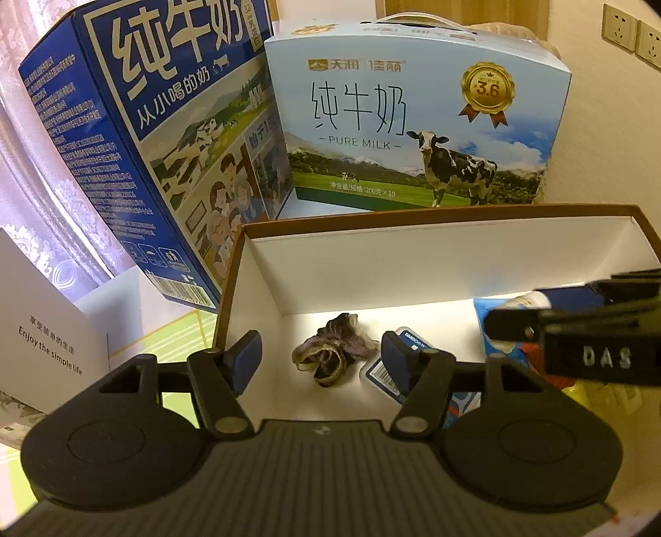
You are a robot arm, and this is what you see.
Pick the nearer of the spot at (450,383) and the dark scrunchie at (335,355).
spot at (450,383)
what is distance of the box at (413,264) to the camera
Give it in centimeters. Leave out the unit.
22.2
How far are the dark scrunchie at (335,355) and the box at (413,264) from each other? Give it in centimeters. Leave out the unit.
8.8
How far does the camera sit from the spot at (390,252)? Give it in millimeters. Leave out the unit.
211
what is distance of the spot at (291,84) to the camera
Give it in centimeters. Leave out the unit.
25.9
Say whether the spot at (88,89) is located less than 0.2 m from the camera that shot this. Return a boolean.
True
